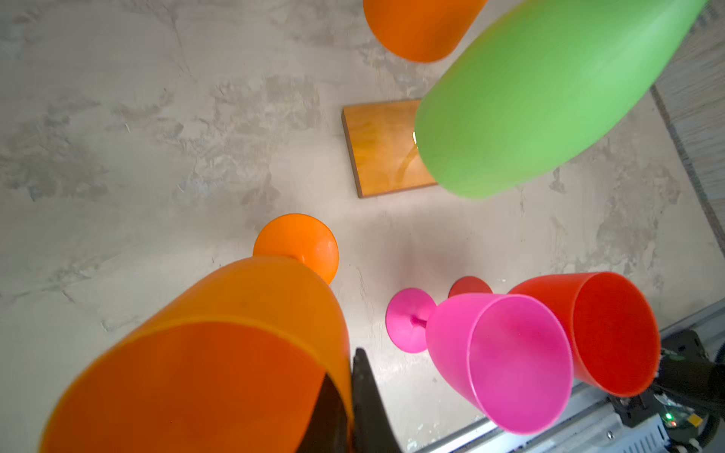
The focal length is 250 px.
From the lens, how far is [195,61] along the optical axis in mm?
343

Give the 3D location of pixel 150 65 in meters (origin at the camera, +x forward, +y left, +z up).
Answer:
(0.330, 0.256, 0.186)

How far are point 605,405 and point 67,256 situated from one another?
71.2cm

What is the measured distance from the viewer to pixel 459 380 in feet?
0.573

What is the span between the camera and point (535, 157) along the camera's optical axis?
125 mm

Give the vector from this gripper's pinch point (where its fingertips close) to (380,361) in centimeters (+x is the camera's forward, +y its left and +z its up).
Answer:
(22.0, -4.0, -11.4)

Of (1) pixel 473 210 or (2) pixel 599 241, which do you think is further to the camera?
(2) pixel 599 241

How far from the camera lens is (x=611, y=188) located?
44.4 centimetres

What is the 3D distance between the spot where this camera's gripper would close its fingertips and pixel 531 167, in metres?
0.128

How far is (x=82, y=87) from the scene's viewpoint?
1.016ft

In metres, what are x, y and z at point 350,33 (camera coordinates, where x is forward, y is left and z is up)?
(0.400, -0.004, 0.273)

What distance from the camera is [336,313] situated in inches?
3.70

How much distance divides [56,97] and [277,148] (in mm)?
261

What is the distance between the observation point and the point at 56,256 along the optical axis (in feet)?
0.896

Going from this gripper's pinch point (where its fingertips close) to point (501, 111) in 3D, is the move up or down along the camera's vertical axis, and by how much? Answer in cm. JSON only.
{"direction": "up", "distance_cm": 9.7}

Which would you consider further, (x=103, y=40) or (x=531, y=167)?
(x=103, y=40)

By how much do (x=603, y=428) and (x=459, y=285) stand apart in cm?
27.5

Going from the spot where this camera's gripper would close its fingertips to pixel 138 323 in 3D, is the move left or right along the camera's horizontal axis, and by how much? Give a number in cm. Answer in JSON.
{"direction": "left", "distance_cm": 22.5}

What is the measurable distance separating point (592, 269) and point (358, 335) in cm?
39.1

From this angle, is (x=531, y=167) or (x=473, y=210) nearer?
(x=531, y=167)

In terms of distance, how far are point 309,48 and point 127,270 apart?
36.1 centimetres

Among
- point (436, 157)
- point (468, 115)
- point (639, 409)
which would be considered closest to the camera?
point (468, 115)

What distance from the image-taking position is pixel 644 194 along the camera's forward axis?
45.7cm

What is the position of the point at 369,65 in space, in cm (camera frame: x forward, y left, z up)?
(39.5, -3.3, 22.3)

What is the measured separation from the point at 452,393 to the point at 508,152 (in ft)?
1.033

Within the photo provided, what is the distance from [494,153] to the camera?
0.130 metres

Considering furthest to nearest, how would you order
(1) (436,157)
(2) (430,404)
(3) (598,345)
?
(2) (430,404), (3) (598,345), (1) (436,157)
